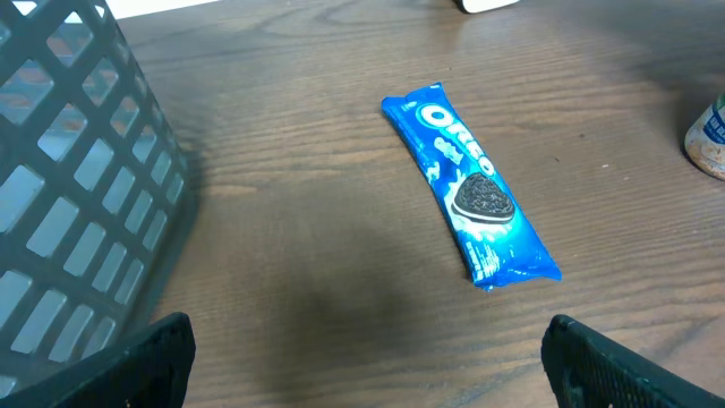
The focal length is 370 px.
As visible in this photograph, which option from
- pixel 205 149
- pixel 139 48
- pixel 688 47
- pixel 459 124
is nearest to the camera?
pixel 459 124

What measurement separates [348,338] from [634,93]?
34.8 cm

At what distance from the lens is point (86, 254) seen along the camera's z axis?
0.182 meters

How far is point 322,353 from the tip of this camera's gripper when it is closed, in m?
0.159

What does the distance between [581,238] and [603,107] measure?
150 mm

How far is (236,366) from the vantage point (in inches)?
9.38

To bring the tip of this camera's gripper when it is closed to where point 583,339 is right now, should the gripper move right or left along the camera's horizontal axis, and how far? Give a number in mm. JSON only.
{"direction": "right", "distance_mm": 48}

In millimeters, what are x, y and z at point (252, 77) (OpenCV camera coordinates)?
(-124, -140, 403)

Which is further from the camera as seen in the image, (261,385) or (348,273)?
(348,273)

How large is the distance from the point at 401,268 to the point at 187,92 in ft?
1.002

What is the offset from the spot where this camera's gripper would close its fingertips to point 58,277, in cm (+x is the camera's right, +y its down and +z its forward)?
(-14.0, 0.0, 7.2)

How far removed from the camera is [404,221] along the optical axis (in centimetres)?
28.9

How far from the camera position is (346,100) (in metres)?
0.371

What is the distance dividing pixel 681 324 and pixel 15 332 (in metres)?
0.356

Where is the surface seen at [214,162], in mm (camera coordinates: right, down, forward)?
(-138, -39, 338)

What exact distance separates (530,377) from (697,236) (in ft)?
0.551

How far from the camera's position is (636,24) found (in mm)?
406

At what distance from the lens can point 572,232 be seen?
273mm

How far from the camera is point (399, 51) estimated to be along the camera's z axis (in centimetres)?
40.9

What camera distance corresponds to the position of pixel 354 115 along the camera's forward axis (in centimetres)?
35.9

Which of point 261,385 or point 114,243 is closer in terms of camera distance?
point 114,243

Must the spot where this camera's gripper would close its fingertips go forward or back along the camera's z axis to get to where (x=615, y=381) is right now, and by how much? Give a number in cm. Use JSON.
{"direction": "back", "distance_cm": 2.6}

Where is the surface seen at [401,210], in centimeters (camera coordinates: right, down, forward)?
(2.9, 0.4, 29.5)

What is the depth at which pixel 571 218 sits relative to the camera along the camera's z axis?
0.918 ft

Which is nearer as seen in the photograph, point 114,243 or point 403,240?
point 114,243

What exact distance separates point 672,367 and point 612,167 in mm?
155

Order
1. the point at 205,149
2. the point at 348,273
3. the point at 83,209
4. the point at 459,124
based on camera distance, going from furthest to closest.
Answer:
the point at 205,149 > the point at 459,124 > the point at 348,273 > the point at 83,209
